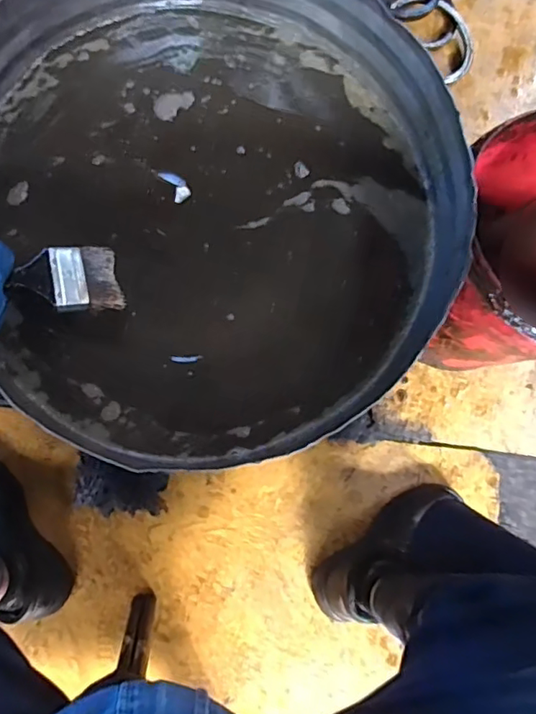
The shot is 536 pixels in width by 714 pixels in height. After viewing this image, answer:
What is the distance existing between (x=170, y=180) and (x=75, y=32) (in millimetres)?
236

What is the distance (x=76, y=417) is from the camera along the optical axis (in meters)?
0.566

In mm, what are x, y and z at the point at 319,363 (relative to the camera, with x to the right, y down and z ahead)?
(55, 5, 609)

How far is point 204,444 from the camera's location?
57.8 cm

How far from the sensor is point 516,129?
71.4 cm

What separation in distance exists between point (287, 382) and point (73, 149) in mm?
368

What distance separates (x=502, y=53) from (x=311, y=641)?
1110 mm

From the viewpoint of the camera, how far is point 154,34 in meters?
0.646

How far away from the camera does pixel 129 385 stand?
1.881ft

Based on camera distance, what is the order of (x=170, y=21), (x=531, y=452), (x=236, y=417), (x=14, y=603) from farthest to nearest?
(x=531, y=452) > (x=14, y=603) > (x=170, y=21) > (x=236, y=417)

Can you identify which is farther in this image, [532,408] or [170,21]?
[532,408]

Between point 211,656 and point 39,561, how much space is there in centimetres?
29.3

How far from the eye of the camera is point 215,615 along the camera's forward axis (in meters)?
0.859

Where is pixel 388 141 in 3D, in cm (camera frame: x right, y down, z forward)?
(14.9, -26.8, 66.9)

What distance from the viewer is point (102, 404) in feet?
1.873

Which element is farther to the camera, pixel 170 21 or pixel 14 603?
pixel 14 603

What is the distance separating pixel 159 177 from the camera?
24.16 inches

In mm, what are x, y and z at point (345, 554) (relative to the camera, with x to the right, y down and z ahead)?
(112, 291, 865)

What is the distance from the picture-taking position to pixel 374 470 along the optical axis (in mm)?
908

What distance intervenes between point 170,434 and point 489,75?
3.124 ft

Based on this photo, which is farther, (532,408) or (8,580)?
(532,408)

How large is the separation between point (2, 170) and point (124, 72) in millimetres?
192

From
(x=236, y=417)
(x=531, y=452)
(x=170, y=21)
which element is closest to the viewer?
(x=236, y=417)
